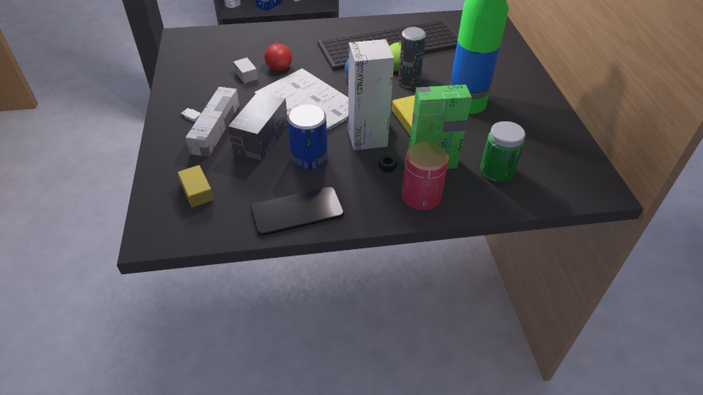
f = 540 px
Quick one: depth of the spot at (x=653, y=233)?
(A) 1.9 meters (B) 0.9 meters
A

Which is farther from the spot the photo was taken from, the spot at (x=176, y=380) or the box seen at (x=258, y=125)?
(A) the spot at (x=176, y=380) (B) the box seen at (x=258, y=125)
A

What distance is the spot at (x=209, y=315) from the camera at?
(A) 1.6 meters (B) 2.8 meters
A

